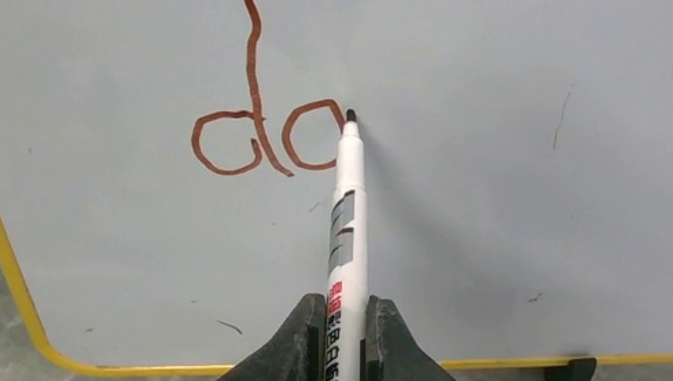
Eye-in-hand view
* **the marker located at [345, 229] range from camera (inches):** 6.0
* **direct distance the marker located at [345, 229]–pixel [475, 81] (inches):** 2.8
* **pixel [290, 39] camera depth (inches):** 6.9
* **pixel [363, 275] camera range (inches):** 5.6
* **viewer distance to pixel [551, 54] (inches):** 7.2
